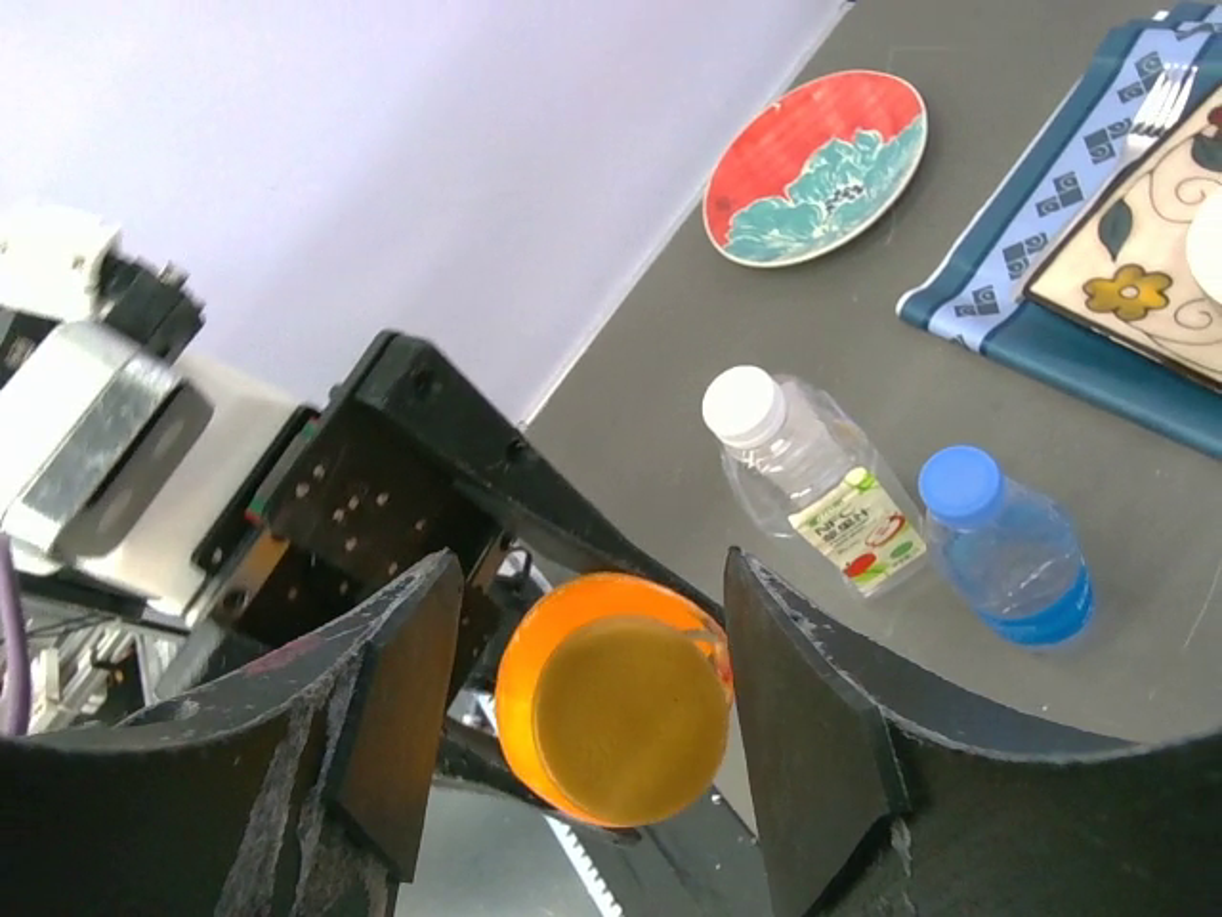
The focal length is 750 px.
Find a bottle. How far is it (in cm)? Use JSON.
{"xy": [808, 476], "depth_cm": 39.9}
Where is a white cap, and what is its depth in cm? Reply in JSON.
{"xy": [745, 400], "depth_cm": 37.6}
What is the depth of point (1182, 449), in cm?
45.4
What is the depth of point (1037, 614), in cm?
37.4
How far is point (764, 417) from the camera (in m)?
0.367
